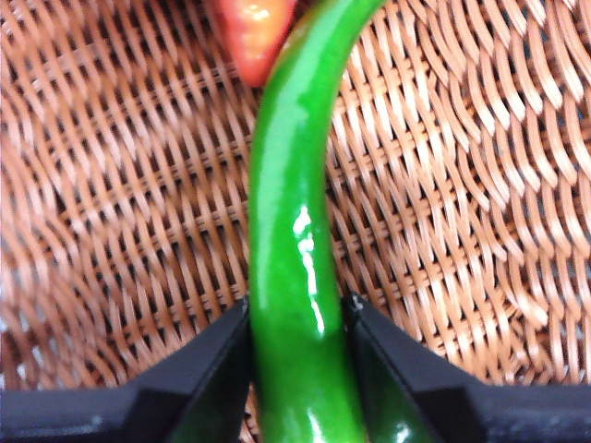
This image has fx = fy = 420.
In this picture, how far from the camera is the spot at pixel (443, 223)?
Roughly 153 millimetres.

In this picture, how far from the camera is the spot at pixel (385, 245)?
Roughly 152 millimetres.

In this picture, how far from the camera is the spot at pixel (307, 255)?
Roughly 109 millimetres.

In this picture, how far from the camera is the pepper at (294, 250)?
Roughly 108 millimetres.

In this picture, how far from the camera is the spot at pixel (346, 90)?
Roughly 151 millimetres.

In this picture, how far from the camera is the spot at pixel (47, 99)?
Roughly 149 millimetres.

